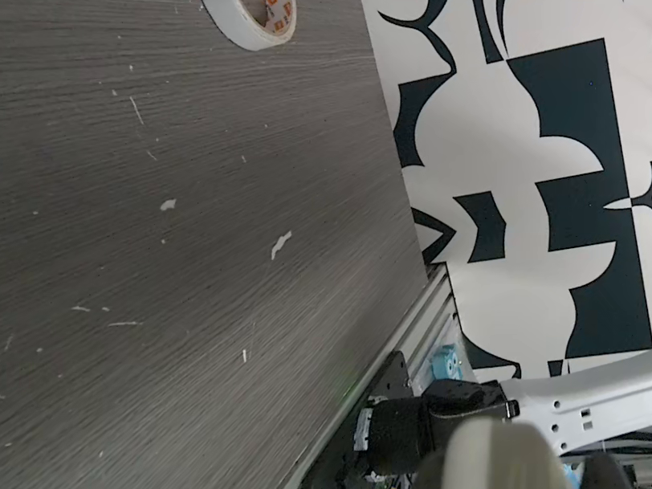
I need the depth offset of the spot at (x=377, y=225) relative to the spot at (x=272, y=201), please. Tell me briefly.
By about 16cm.

23cm: is the spot at (x=224, y=246) farther than that from the camera? Return a boolean.
True

Looking at this photo, what's the depth of the spot at (x=495, y=15)? Tell me briefly.
Estimated at 66cm.

Need the closer of the spot at (x=308, y=209) and the spot at (x=627, y=385) to the camera. Tell me briefly.
The spot at (x=627, y=385) is the nearer one.

I'm wondering how far the spot at (x=272, y=201) is from the spot at (x=377, y=225). Tell me briefly.
19cm or so.

Can you tell how far the spot at (x=276, y=422) is from the camera? Tell me briefly.
Its depth is about 46cm.

Find the distance between the spot at (x=224, y=246) and the spot at (x=308, y=209). Tell me briefly.
Straight line: 11cm.

